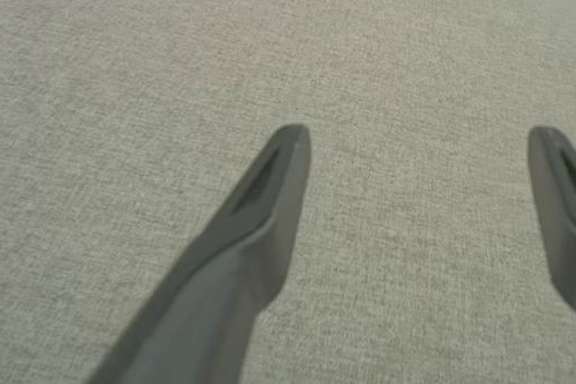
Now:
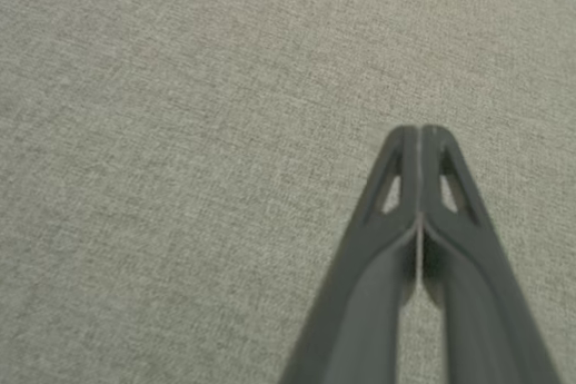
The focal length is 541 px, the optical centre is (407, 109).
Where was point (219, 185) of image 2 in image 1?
hidden
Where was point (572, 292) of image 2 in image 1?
[566, 368]
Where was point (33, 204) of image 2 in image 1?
[0, 345]
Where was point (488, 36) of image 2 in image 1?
[460, 100]
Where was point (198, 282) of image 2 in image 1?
out of view
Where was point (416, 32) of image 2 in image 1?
[386, 107]
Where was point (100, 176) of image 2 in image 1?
[68, 306]
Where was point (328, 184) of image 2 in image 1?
[304, 283]
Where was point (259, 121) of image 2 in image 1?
hidden
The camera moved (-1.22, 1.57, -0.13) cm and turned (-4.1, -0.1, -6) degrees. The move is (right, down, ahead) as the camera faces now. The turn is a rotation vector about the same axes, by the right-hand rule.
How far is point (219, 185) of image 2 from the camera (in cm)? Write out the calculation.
In image 1: hidden, so can't triangulate
Depth by eye: about 16.8 cm
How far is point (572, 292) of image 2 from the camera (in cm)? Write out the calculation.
In image 1: (566, 368)
Lens distortion: small
Corrected for the turn = (566, 368) rotated by (4.1, 0.1, 6) degrees = (537, 337)
Shift in y = 337 - 292 = 45 px
Pixels from centre = 337 - 109 = 228 px
Depth = (focal length * move down - pixels from centre * move ahead) / shift = (541 * 1.57 - 228 * (-0.13)) / 45 = (849.37 - (-29.64)) / 45 = 879.01 / 45 = 19.5 cm
